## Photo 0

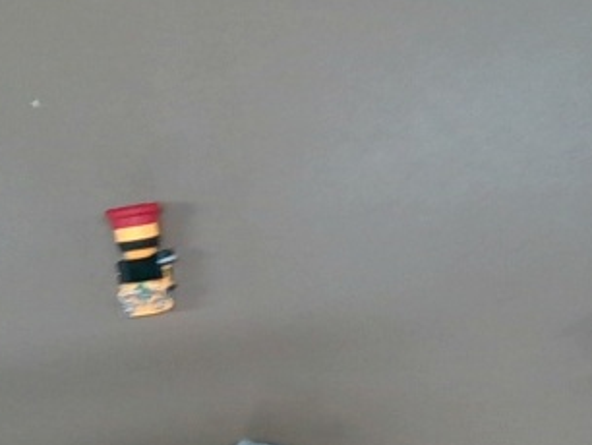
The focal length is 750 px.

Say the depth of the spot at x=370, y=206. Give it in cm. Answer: 53.1 cm
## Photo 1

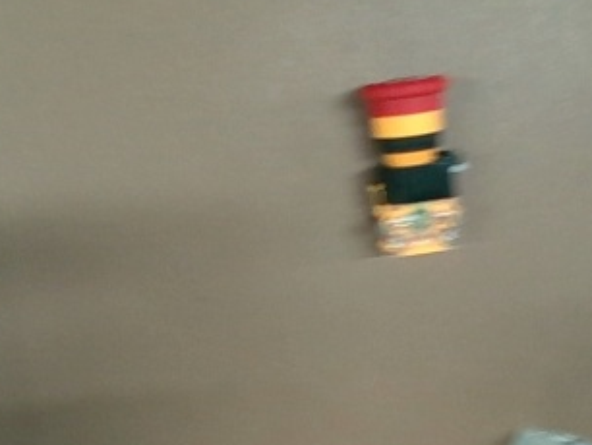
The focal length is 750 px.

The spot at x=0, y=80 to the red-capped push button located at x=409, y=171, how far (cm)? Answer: 18.5 cm
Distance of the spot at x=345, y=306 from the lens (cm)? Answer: 36.3 cm
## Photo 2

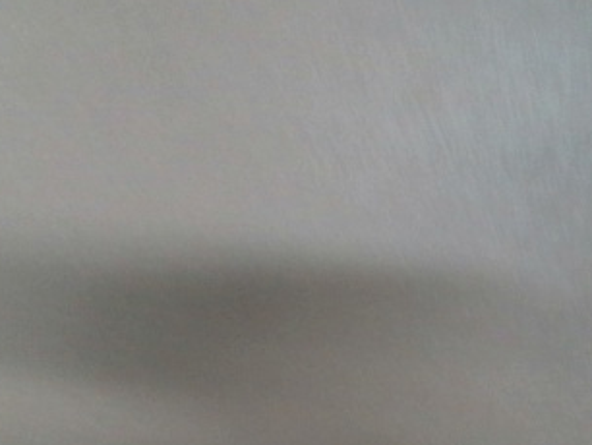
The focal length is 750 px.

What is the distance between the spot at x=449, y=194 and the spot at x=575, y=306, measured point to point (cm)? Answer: 4.1 cm
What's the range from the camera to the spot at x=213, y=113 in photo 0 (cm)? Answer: 54.1 cm
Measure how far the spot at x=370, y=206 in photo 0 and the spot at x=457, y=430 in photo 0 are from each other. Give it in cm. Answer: 17.3 cm
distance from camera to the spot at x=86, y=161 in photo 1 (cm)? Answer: 34.8 cm
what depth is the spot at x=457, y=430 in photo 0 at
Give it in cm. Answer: 52.6 cm
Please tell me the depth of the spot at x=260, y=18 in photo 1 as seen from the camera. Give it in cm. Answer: 34.5 cm
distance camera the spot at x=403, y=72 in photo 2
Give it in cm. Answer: 18.3 cm
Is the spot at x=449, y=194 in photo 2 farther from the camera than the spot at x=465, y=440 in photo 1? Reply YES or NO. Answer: NO
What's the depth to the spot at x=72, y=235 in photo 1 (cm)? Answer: 35.1 cm
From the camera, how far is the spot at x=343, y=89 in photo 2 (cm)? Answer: 18.5 cm
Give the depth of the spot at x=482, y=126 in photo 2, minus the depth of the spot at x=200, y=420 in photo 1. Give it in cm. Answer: -18.4 cm
